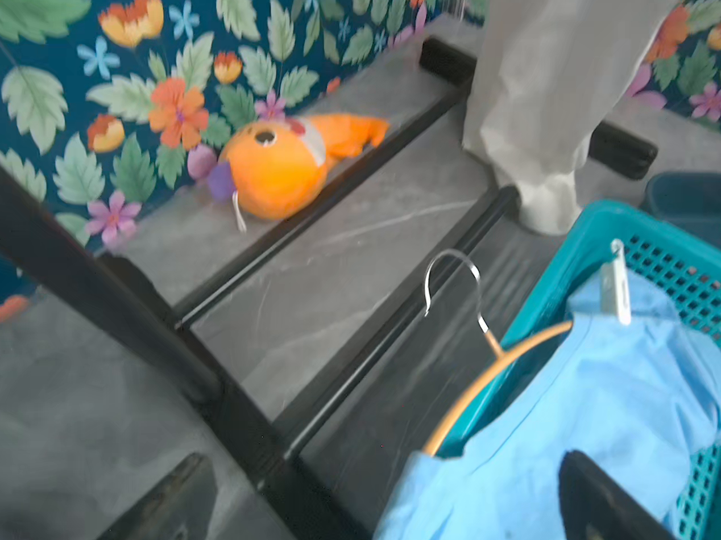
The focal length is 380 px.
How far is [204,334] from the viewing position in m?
0.41

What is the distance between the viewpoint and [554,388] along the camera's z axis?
281 millimetres

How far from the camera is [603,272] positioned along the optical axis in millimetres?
327

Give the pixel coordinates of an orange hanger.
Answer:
[488, 373]

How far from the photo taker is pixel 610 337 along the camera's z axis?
0.981 feet

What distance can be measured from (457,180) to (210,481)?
0.48m

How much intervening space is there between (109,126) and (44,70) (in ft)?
0.23

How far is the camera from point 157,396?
1.234 feet

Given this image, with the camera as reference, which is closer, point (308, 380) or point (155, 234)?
point (308, 380)

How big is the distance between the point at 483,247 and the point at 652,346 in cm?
19.9

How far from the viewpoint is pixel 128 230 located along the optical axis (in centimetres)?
49.0

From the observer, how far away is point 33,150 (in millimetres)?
383

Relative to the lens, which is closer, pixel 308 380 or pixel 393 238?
pixel 308 380

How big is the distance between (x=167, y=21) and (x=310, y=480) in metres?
0.45

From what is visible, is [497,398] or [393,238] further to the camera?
[393,238]

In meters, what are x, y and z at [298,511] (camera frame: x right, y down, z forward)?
(-0.047, 0.175, 0.307)

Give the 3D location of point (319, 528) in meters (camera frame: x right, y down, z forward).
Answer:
(-0.030, 0.186, 0.304)

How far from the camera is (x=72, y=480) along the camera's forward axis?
0.34 m
